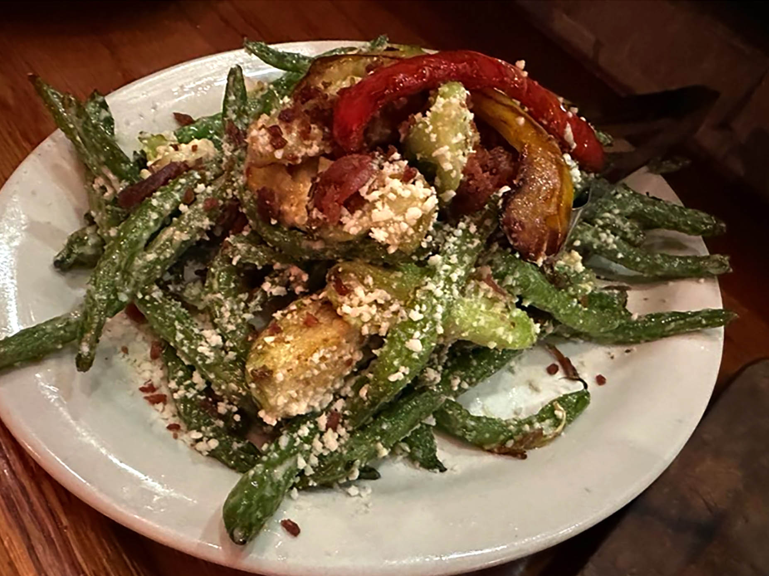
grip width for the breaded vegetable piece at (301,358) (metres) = 0.026
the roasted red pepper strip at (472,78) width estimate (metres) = 0.011
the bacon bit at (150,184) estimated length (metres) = 0.025
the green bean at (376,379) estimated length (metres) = 0.121
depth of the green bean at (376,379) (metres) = 0.354
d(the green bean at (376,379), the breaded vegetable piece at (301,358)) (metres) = 0.023
